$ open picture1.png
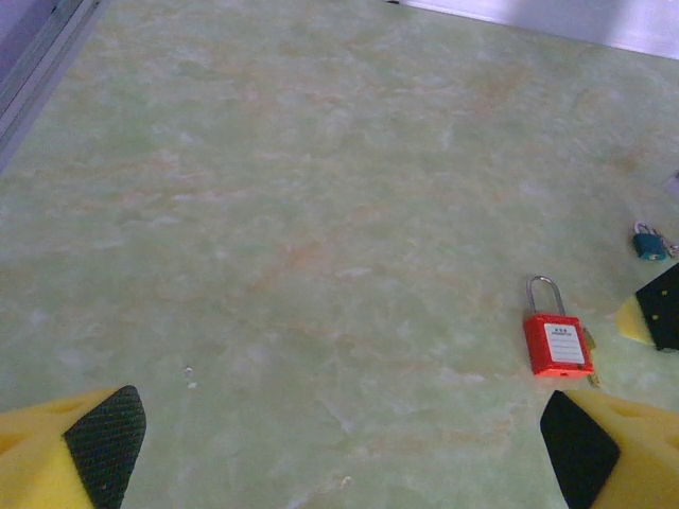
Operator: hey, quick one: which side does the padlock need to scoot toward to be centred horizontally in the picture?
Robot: left
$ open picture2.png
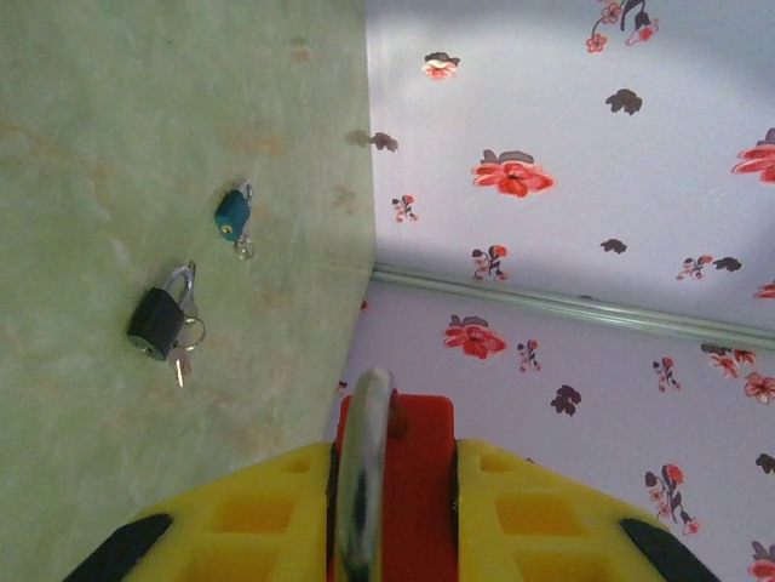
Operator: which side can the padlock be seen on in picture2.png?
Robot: left
